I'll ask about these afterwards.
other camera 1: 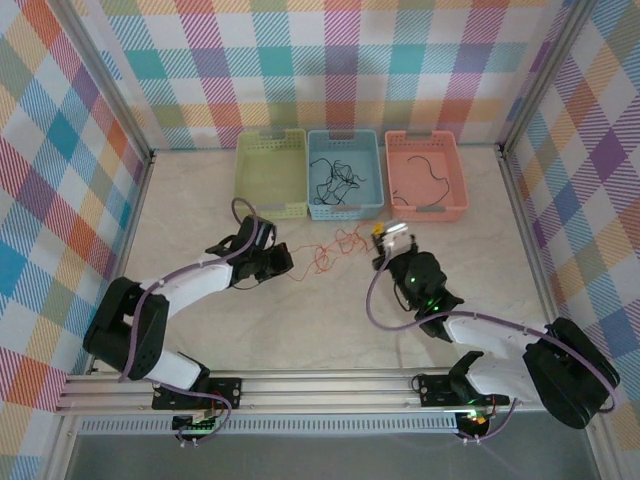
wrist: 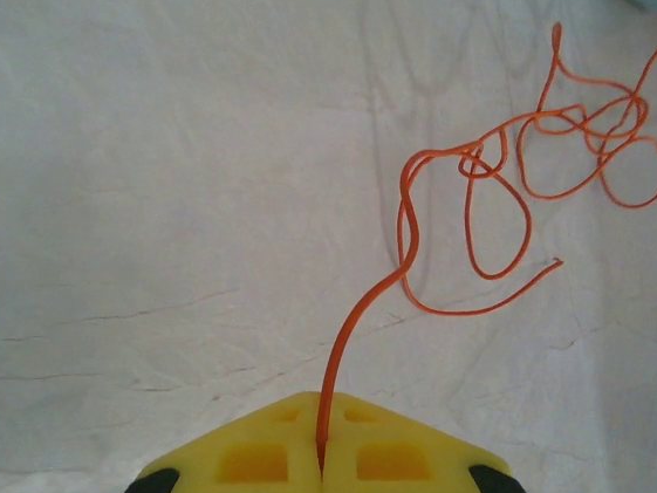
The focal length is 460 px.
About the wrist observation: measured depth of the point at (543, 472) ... 24 cm
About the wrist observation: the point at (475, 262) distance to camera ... 20 cm
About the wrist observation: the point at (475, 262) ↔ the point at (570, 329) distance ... 9 cm
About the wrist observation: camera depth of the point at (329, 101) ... 15 cm
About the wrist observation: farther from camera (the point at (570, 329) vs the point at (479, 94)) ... the point at (570, 329)
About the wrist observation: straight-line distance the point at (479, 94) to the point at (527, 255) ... 8 cm
